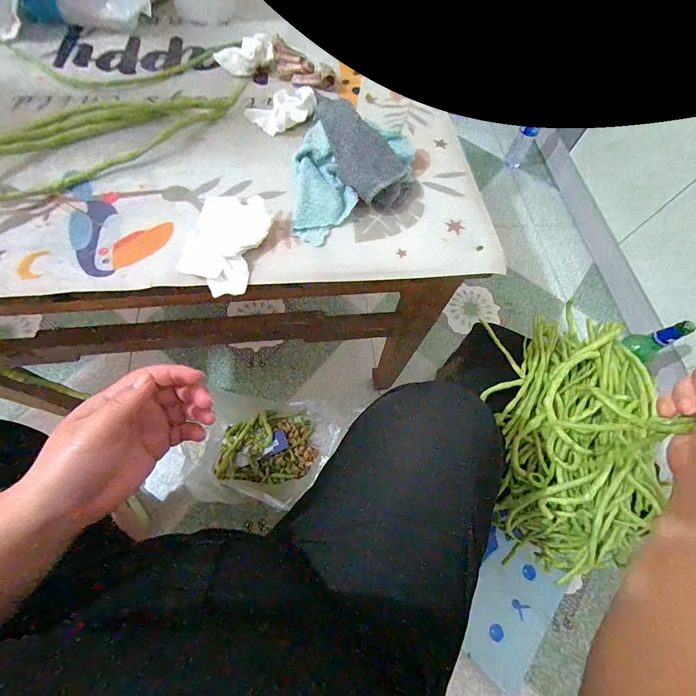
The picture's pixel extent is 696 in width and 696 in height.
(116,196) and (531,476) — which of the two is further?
(531,476)

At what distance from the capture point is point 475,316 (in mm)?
925

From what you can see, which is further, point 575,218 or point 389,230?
point 575,218

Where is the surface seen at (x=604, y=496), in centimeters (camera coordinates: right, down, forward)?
(35.2, 20.4, 44.9)

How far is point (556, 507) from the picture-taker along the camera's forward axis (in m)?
0.50

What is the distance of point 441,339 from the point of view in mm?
899

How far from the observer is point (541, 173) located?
123.6 centimetres

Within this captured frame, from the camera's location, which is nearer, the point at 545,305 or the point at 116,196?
the point at 116,196

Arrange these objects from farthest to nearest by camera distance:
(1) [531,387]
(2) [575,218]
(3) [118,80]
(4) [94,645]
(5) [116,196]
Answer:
(2) [575,218], (1) [531,387], (3) [118,80], (5) [116,196], (4) [94,645]

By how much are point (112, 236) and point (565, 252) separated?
1222 mm

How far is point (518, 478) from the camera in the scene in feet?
1.66

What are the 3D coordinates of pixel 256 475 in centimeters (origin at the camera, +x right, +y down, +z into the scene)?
(-19.1, 26.6, 68.3)

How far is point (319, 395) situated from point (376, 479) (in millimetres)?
401

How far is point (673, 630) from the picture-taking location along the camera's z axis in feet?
0.75

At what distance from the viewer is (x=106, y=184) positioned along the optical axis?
0.34 meters

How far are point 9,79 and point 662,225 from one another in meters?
1.36

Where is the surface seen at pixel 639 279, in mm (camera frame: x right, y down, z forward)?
(818, -192, 918)

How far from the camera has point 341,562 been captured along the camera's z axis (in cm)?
35.7

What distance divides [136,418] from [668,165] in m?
1.23

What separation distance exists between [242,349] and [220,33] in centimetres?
59.2

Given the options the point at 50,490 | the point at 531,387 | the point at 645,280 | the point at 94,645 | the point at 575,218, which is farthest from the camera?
the point at 575,218

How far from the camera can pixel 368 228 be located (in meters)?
0.34

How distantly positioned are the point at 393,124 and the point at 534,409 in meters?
0.48
